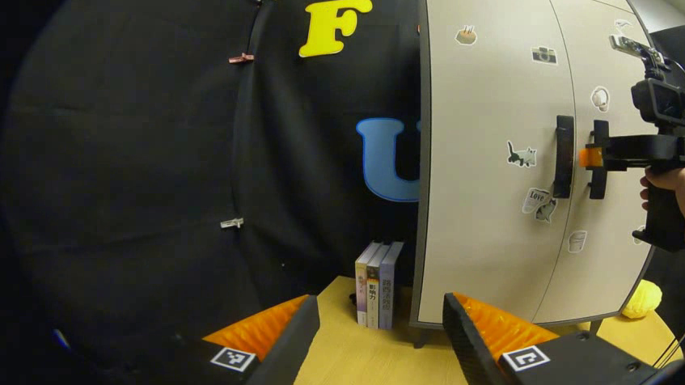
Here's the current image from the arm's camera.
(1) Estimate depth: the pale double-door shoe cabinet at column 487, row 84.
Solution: It's 34.4 cm away.
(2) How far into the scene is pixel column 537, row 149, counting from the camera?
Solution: Estimated at 33.0 cm.
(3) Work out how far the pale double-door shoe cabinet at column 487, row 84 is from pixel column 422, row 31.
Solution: The distance is about 16.3 cm.
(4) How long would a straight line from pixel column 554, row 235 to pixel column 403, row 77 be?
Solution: Estimated: 72.2 cm.
